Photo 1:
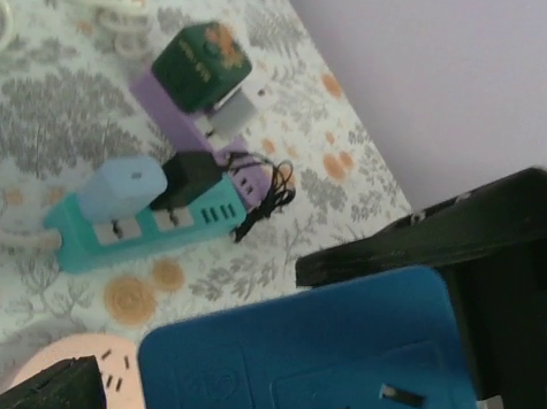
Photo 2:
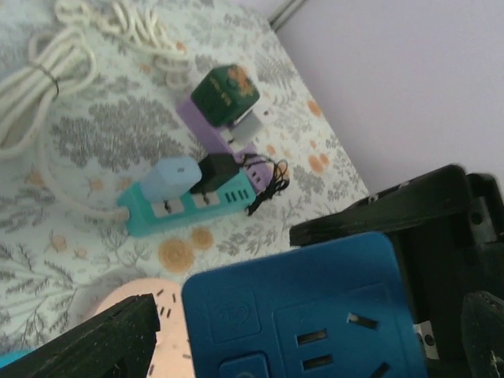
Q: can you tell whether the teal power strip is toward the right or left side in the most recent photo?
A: left
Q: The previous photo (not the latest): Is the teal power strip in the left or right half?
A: left
